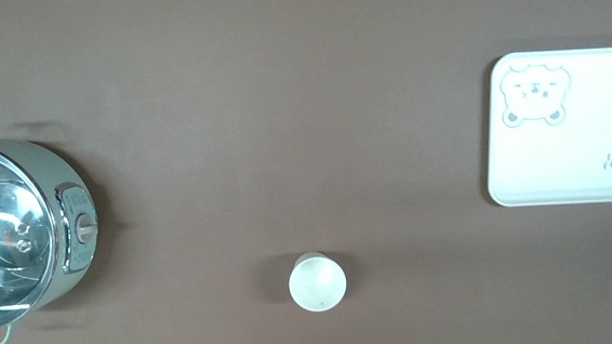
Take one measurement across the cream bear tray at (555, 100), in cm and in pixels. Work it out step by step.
Actual size ≈ 22.1 cm
Edges: (553, 52), (553, 203)
Apparent size = 203 - 52 = 151 px
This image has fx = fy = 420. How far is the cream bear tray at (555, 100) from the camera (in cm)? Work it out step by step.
Depth = focal length · actual size / apparent size = 420 · 22.1 / 151 = 61.5 cm
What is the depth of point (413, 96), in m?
0.62
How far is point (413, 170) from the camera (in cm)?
63.3
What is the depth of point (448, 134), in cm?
62.4
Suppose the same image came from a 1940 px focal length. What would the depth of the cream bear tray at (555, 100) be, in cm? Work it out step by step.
Depth = focal length · actual size / apparent size = 1940 · 22.1 / 151 = 283.9 cm
